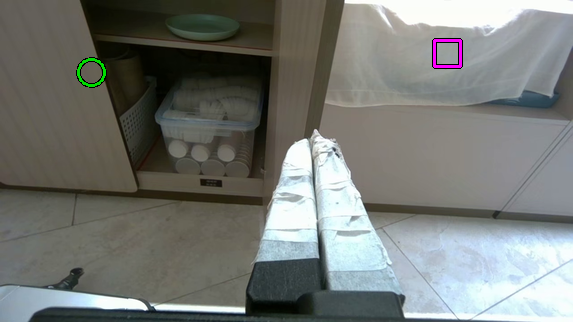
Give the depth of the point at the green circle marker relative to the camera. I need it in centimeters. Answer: 67.0
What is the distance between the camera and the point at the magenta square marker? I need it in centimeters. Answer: 73.9
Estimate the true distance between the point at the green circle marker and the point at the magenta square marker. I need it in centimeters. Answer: 88.2
